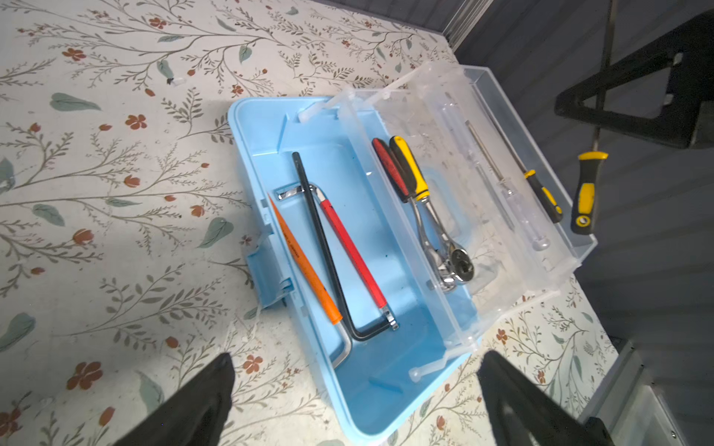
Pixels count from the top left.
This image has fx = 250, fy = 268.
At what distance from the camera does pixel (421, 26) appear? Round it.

61 cm

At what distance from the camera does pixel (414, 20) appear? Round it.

59 cm

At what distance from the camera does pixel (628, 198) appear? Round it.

44 cm

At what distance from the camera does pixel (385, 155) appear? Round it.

23 cm

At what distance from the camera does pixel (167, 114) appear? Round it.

25 cm

